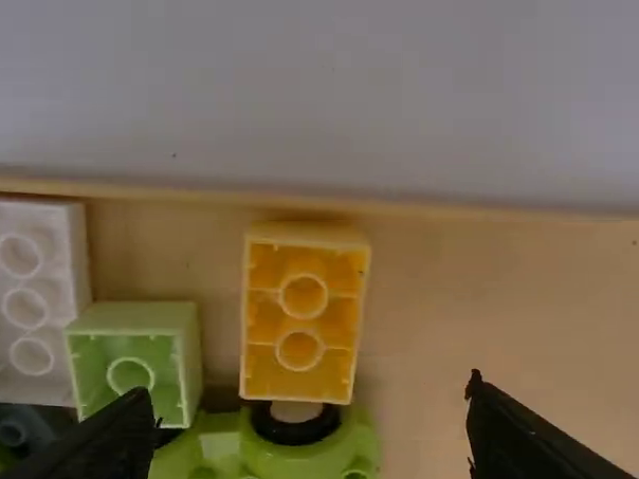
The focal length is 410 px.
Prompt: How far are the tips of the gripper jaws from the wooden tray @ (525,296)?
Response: The gap is 8.5 cm.

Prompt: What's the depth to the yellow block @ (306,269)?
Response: Maybe 11.0 cm.

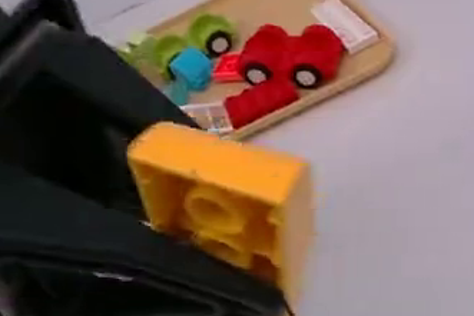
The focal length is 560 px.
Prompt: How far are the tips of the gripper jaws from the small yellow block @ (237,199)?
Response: The gap is 1.7 cm.

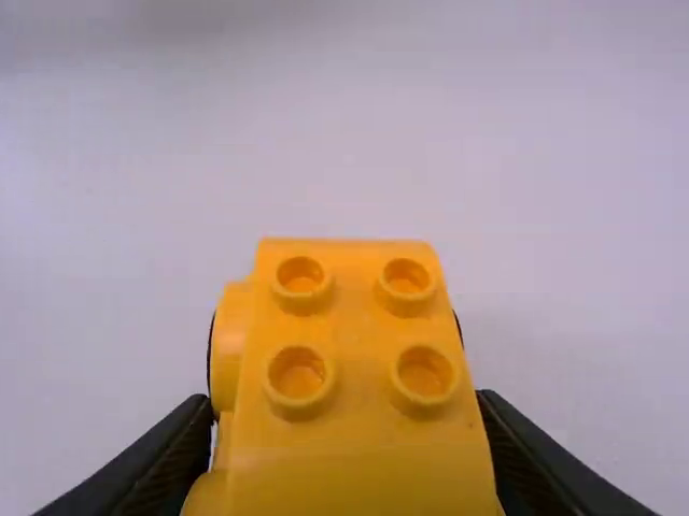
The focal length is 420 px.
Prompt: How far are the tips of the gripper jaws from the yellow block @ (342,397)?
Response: The gap is 3.4 cm.

